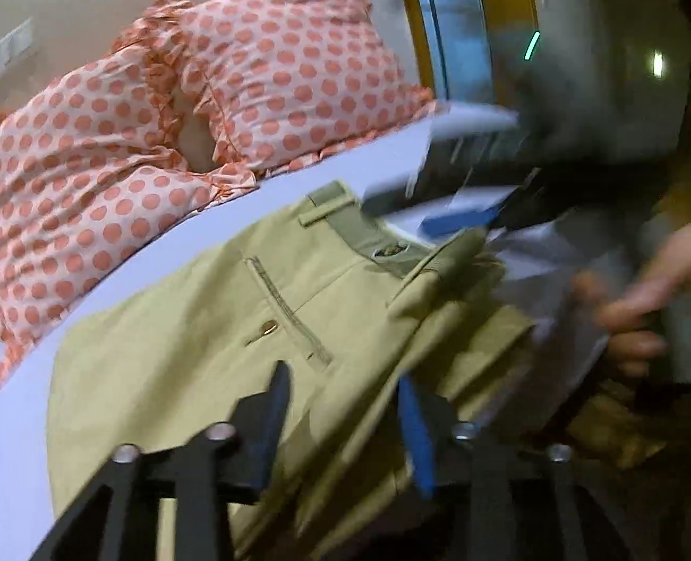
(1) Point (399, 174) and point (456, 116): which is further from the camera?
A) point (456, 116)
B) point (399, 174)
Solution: A
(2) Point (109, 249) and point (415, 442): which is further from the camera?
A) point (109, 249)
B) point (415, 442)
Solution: A
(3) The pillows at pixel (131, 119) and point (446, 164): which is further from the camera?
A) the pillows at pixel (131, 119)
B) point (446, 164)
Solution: A
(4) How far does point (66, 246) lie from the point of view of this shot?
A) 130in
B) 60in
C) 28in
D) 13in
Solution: D
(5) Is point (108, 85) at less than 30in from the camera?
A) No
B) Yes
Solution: B
